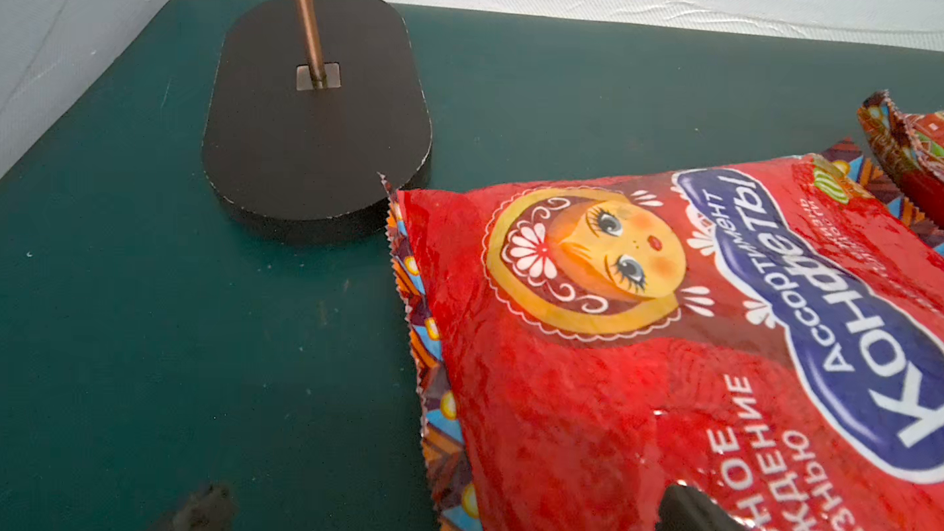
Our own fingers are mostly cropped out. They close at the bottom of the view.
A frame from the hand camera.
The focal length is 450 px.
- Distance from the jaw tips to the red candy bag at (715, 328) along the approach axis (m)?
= 0.048
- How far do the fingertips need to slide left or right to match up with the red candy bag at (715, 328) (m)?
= right: 0.081
